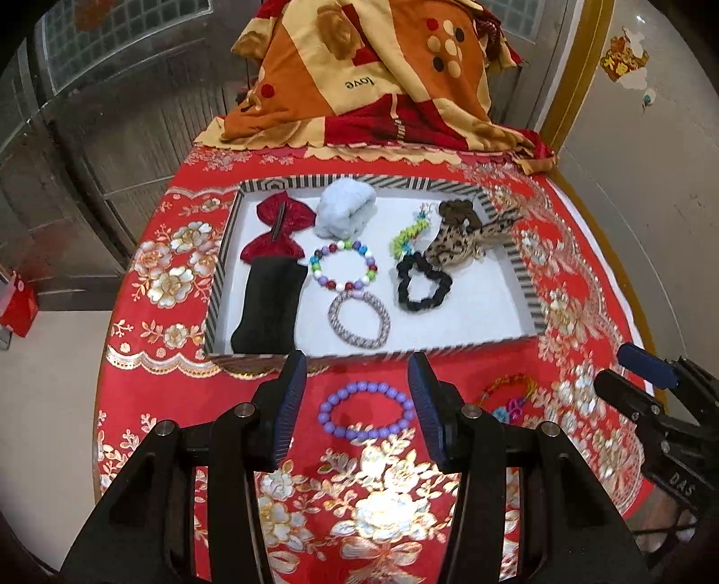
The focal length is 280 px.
- Is the camera more than 62 cm away from the leopard bow at <468, 238>? True or false?
- False
- From where the camera stands, is the surface at <473, 71> or the striped-rim tray at <521, 288> closer?
- Checking the surface at <473, 71> against the striped-rim tray at <521, 288>, the one with less depth is the striped-rim tray at <521, 288>.
- Which has more distance from the camera: the surface at <185, 135> or the black scrunchie at <423, 288>?
- Of the black scrunchie at <423, 288> and the surface at <185, 135>, the one with the larger depth is the surface at <185, 135>.
- Work out whether the black pouch at <268, 310> or the pale blue scrunchie at <344, 211> is the more distant one.
- Between the pale blue scrunchie at <344, 211> and the black pouch at <268, 310>, the one that lies farther from the camera is the pale blue scrunchie.
- What's the camera's distance to the surface at <411, 345>?
- Seen from the camera, the surface at <411, 345> lies at a depth of 25.7 cm.
- depth check: the surface at <377, 88> vs the red bow at <277, 232>, which is farther
- Of the surface at <377, 88> and the red bow at <277, 232>, the one with the larger depth is the surface at <377, 88>.
- Depth to the surface at <409, 102>, please.
- The estimated depth of the surface at <409, 102> from the camera is 45.1 cm.
